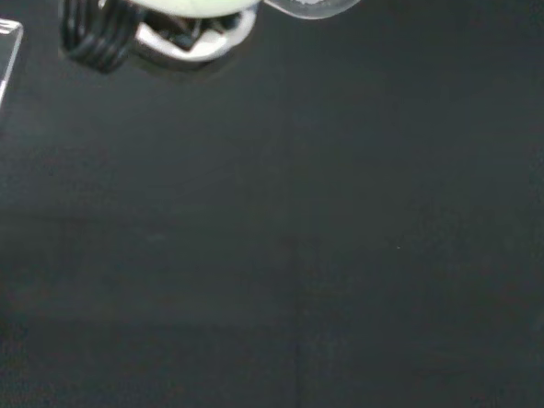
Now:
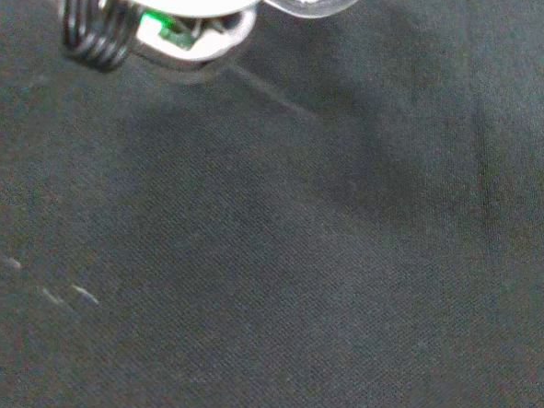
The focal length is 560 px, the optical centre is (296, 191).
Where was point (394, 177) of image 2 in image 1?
[258, 193]
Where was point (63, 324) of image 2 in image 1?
[156, 246]
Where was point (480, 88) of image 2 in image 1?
[294, 156]
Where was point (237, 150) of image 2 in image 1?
[201, 191]
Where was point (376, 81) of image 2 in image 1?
[251, 160]
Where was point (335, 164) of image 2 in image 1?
[236, 192]
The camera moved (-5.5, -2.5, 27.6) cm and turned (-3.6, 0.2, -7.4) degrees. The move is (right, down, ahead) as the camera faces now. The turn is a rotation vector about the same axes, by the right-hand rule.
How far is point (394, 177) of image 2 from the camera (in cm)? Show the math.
Same point in image 1: (258, 193)
Lens distortion: small
Corrected for the turn = (258, 193) rotated by (3.6, -0.2, 7.4) degrees = (258, 153)
Disparity in x = 258 − 394 = -136 px
Pixels from centre = 258 − 296 = -38 px
Depth = (focal length × move right − pixels from centre × move ahead) ÷ disparity = (560 × (-5.5) − (-38) × 27.6) ÷ (-136) = (-3080 − (-1048.8)) ÷ (-136) = -2031.2 ÷ (-136) = 14.9 cm
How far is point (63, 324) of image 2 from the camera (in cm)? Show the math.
Same point in image 1: (156, 246)
Lens distortion: small
Corrected for the turn = (156, 246) rotated by (3.6, -0.2, 7.4) degrees = (151, 192)
Disparity in y = 192 − 324 = -132 px
Pixels from centre = 192 − 191 = 1 px
Depth = (focal length × move down − pixels from centre × move ahead) ÷ disparity = (560 × (-2.5) − 1 × 27.6) ÷ (-132) = (-1400 − 27.6) ÷ (-132) = -1427.6 ÷ (-132) = 10.8 cm
